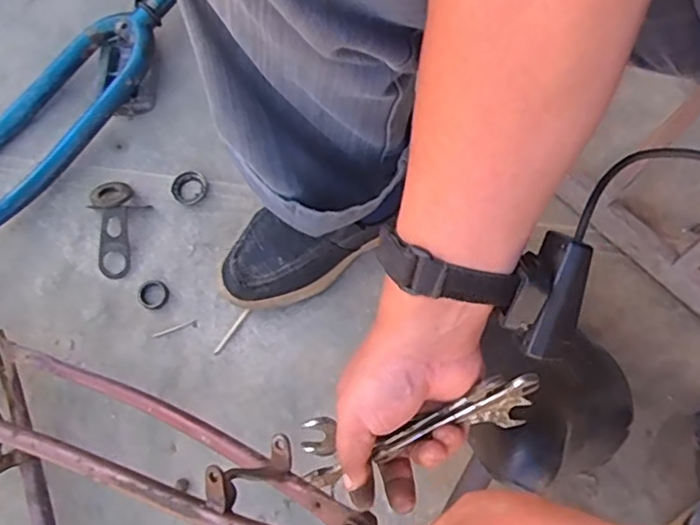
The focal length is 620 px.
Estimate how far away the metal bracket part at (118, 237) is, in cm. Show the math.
Edge pixels: (128, 184), (99, 268)
Physical span ≈ 10.1 cm
Span in pixels = sqrt((128 - 99)^2 + (268 - 184)^2) = 89 px
Depth = focal length * physical span / span in pixels = 620 * 10.1 / 89 = 70.4 cm
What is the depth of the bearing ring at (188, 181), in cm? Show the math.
Edge pixels: (170, 188), (209, 188)
Physical span ≈ 4.4 cm
Span in pixels = 209 - 170 = 39 px
Depth = focal length * physical span / span in pixels = 620 * 4.4 / 39 = 69.9 cm
